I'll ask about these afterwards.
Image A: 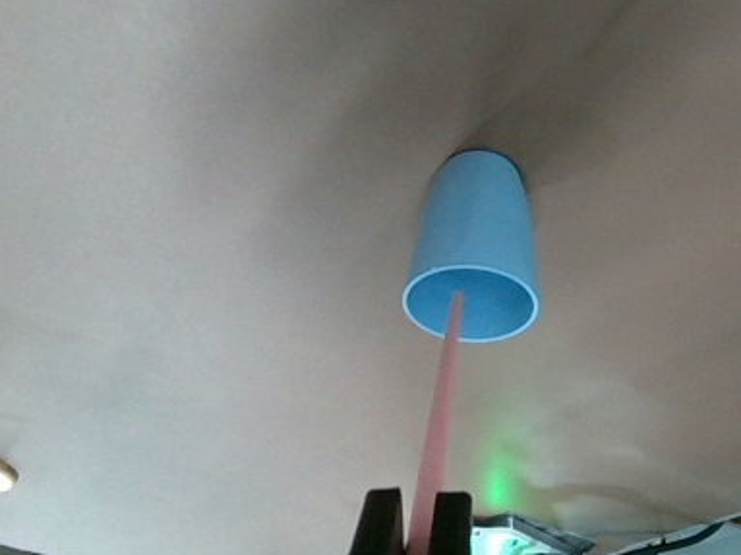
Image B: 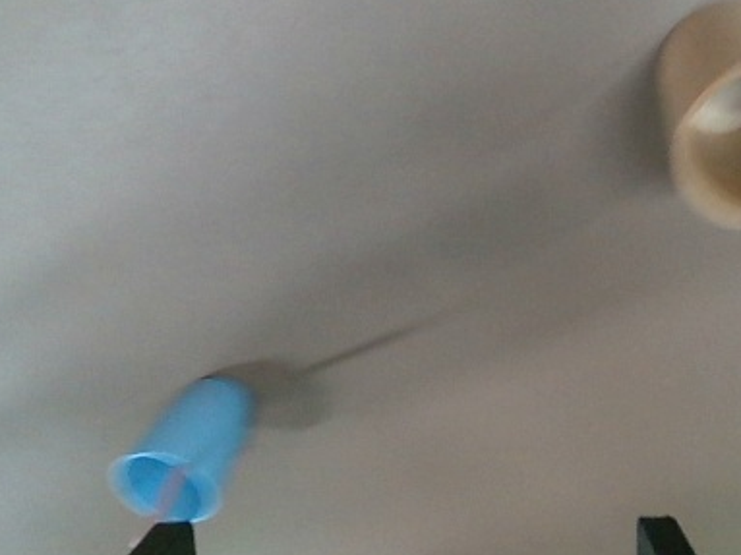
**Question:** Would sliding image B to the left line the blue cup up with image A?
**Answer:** no

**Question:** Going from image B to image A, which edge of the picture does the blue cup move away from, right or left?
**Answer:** left

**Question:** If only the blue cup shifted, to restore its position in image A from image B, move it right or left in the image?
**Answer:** right

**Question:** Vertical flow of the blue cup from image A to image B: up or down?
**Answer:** down

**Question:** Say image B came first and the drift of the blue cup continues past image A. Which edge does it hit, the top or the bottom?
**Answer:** the top

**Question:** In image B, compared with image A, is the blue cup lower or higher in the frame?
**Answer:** lower

